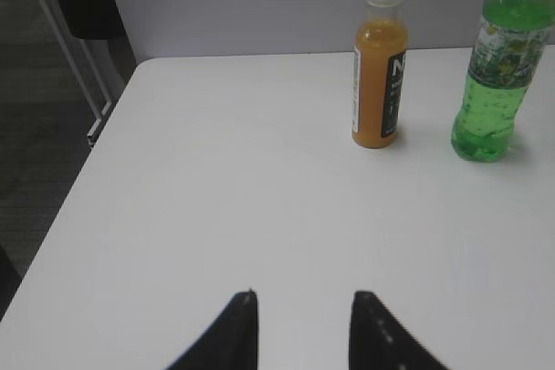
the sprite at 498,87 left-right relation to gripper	right
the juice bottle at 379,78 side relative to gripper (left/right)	right
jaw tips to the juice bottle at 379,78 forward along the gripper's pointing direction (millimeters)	354
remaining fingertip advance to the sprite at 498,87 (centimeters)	32
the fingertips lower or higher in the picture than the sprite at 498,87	lower
